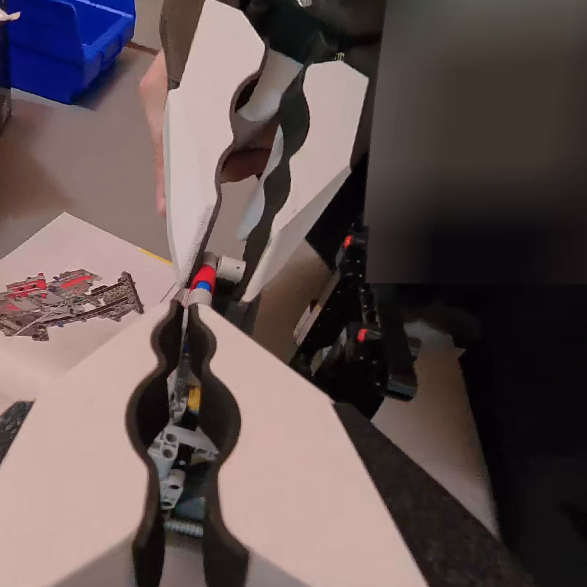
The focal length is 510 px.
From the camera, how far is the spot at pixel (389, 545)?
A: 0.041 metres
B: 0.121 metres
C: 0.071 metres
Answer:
C: 0.071 metres
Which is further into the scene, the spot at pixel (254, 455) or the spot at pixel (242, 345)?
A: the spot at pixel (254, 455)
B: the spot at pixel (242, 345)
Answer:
B: the spot at pixel (242, 345)
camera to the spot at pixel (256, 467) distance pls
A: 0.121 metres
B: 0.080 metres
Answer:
B: 0.080 metres
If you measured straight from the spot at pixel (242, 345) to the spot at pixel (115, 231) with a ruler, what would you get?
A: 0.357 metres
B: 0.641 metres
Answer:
A: 0.357 metres
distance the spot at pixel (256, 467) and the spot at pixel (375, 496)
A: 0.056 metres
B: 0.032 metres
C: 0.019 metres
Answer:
C: 0.019 metres
